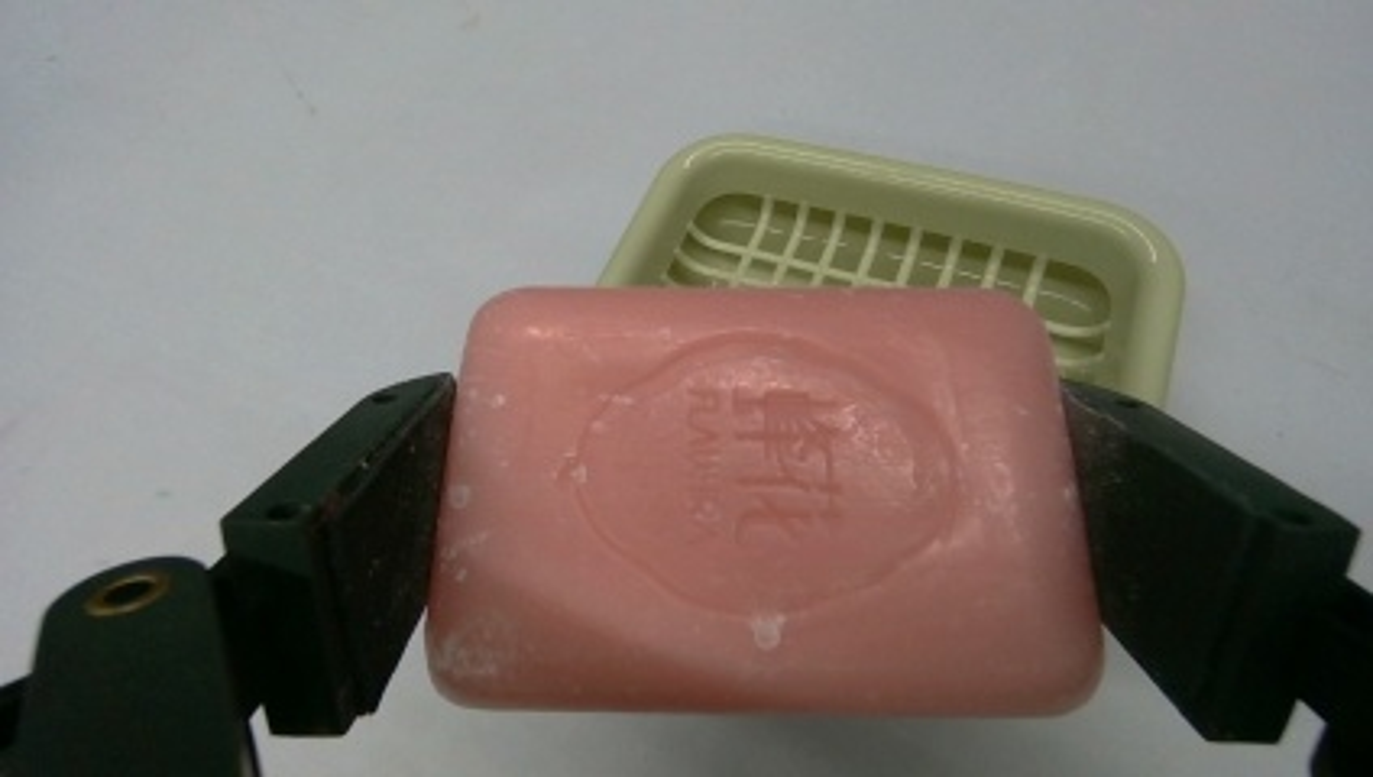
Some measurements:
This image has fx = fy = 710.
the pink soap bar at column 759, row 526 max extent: 74 mm
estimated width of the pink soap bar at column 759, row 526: 49 mm
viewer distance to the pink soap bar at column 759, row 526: 79 mm
